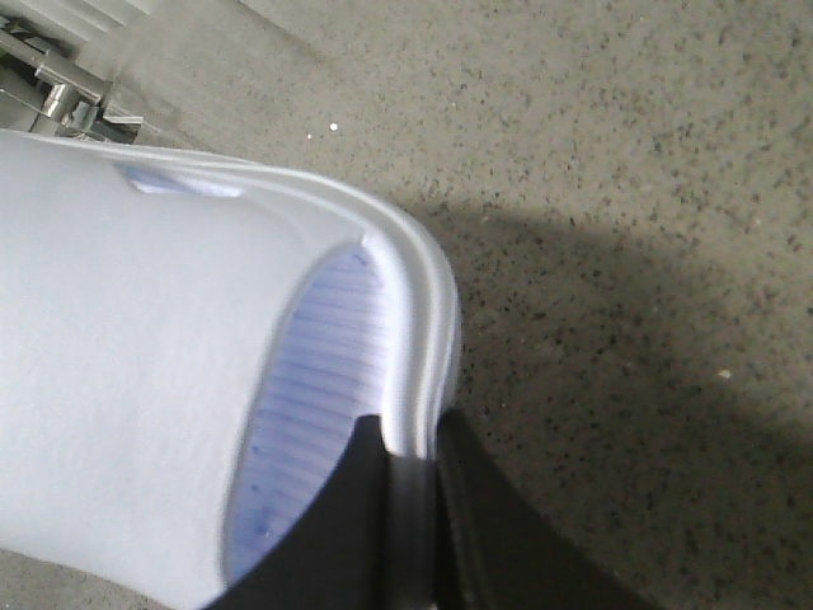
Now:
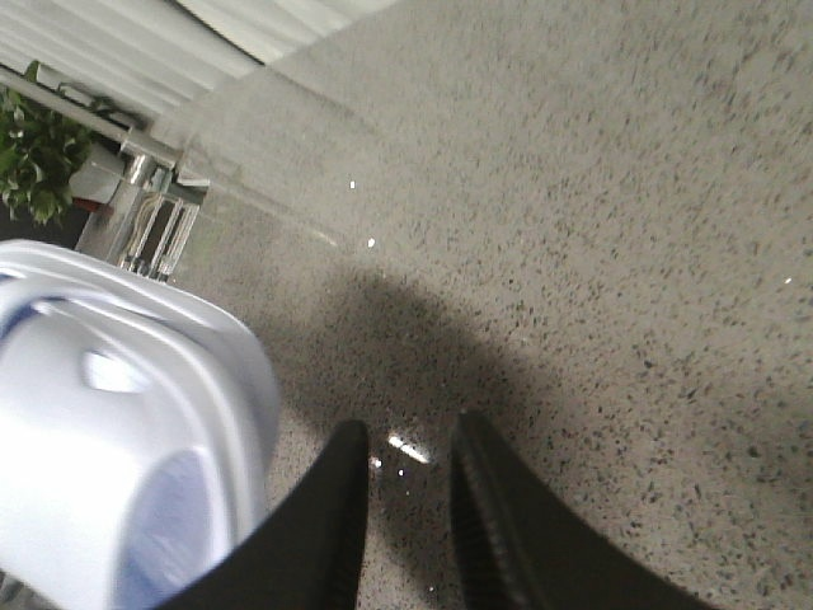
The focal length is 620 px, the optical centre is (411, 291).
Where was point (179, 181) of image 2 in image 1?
[106, 117]
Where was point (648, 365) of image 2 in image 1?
out of view
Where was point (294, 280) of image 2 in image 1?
hidden
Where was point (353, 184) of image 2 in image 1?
[328, 132]
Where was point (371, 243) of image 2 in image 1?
hidden
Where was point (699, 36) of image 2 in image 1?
out of view
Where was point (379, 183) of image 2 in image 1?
[364, 132]
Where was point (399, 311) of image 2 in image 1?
hidden
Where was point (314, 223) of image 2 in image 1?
hidden
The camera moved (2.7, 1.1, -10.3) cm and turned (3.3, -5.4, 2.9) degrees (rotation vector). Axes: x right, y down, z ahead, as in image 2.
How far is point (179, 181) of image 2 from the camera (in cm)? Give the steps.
In image 1: (106, 117)
Lens distortion: small
Without the rotation = (106, 117) rotated by (-3.3, 5.4, -2.9) degrees = (172, 174)
Disparity in x = 172 − 179 = -7 px, too small to triangulate
Depth by eye ≈ 107.3 cm
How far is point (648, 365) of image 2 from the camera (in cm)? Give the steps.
In image 1: out of view, so can't triangulate
Depth by eye ≈ 23.7 cm
